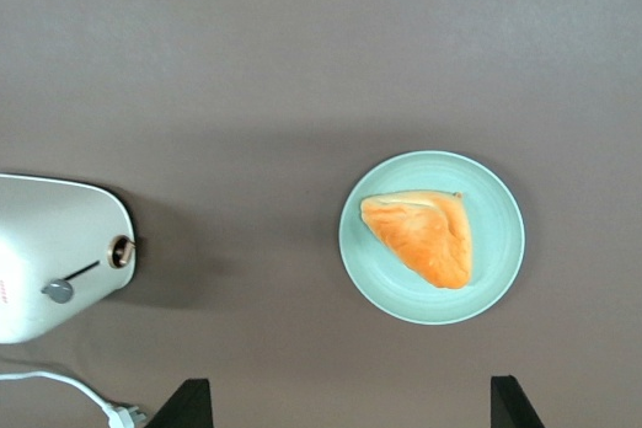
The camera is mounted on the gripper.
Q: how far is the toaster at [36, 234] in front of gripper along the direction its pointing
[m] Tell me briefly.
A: 0.296 m from the fingertips.
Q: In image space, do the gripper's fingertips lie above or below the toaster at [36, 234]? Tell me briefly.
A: The gripper's fingertips appear below the toaster at [36, 234] in the photo.
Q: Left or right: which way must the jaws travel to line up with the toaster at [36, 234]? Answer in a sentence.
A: That's left.
